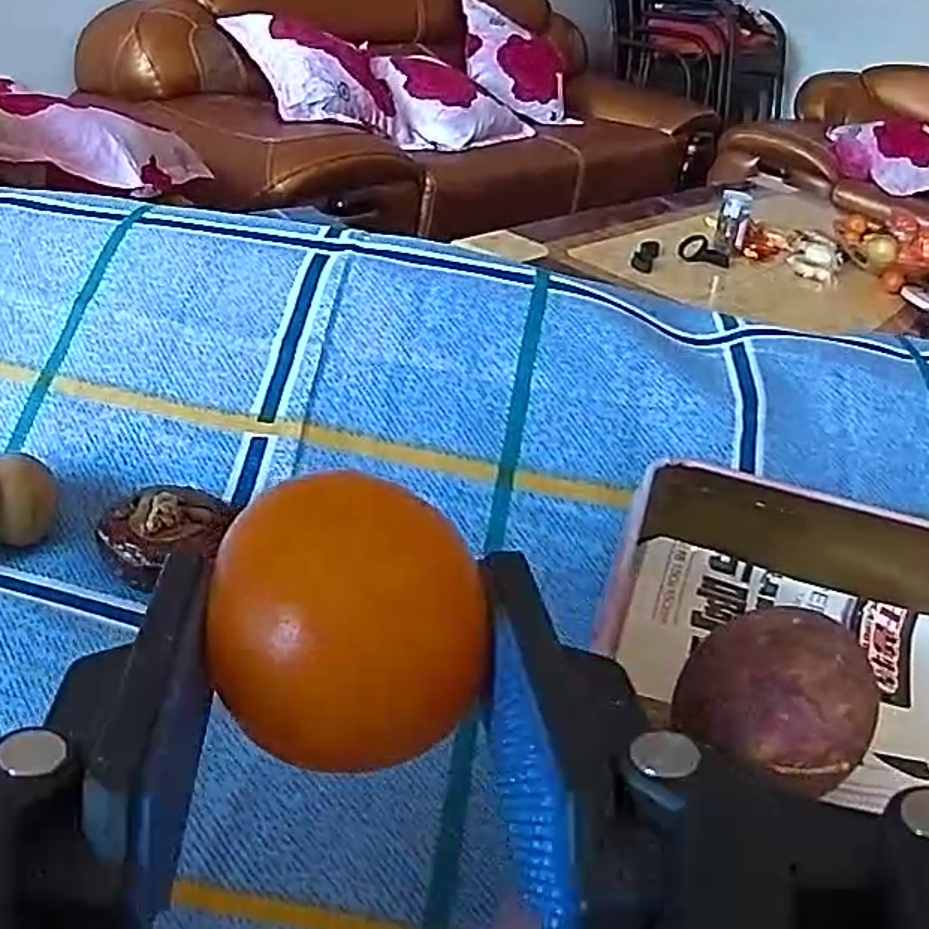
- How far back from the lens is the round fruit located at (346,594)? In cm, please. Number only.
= 10.1
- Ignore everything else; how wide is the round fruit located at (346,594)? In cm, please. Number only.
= 3.3
